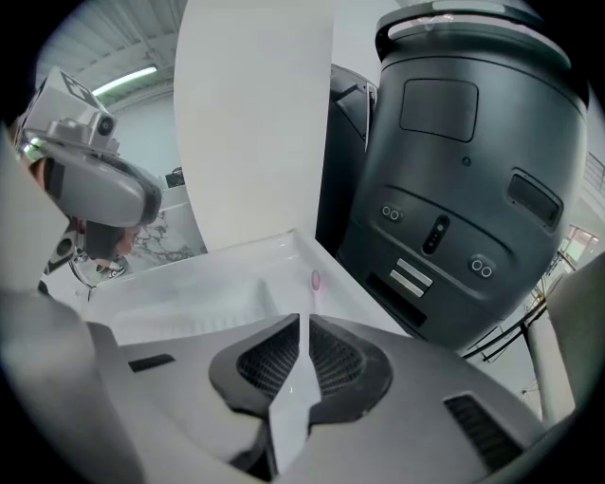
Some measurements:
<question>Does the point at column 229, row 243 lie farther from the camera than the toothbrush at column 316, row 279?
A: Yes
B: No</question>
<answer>A</answer>
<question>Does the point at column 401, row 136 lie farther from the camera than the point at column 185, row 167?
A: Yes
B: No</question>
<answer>A</answer>
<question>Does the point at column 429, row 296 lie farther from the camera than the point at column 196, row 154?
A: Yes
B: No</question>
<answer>A</answer>
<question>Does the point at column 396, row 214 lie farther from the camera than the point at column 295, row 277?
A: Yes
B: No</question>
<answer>A</answer>
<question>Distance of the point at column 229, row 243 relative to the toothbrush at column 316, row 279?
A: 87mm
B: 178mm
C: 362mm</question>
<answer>B</answer>
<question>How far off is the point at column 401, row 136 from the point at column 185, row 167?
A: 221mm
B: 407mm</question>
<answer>B</answer>
